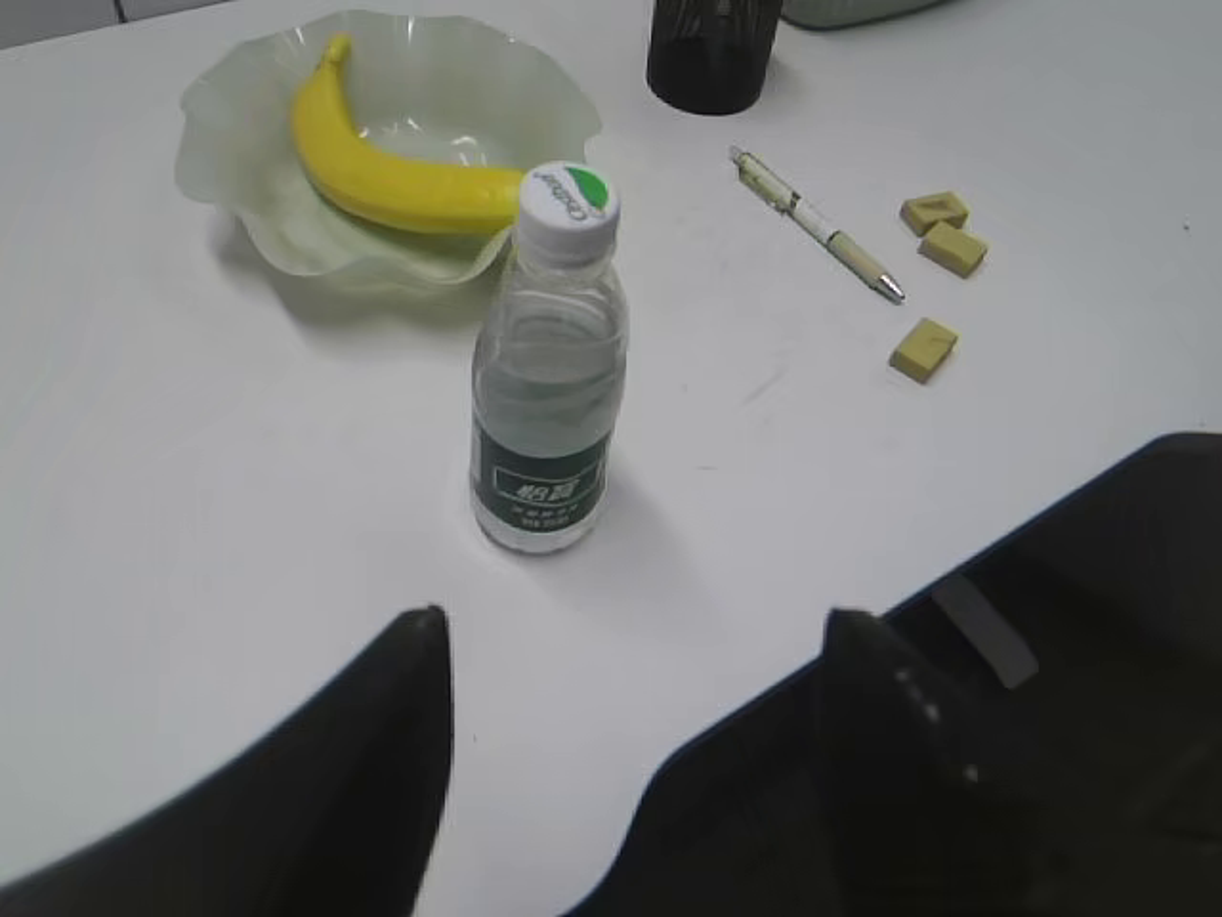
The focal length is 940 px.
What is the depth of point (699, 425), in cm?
44.3
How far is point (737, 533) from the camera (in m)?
0.408
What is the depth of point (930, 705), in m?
0.092
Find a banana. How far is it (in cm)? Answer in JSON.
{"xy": [417, 195], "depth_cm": 46.6}
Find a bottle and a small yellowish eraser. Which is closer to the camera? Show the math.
Bottle: at (548, 362), depth ≈ 29.9 cm
Small yellowish eraser: at (923, 352), depth ≈ 47.1 cm
Comparison: 29.9 < 47.1
Closer: bottle
